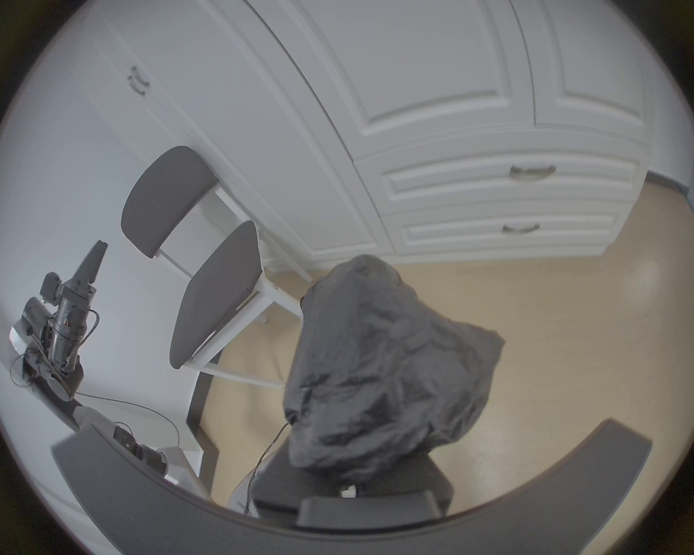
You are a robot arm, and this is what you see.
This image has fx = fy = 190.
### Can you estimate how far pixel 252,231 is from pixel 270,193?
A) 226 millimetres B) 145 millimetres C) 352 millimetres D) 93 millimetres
B) 145 millimetres

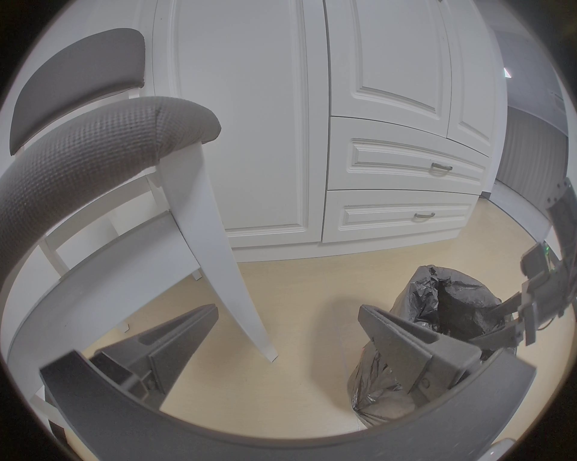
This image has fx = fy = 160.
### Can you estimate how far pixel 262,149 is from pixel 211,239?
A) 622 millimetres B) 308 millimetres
B) 308 millimetres

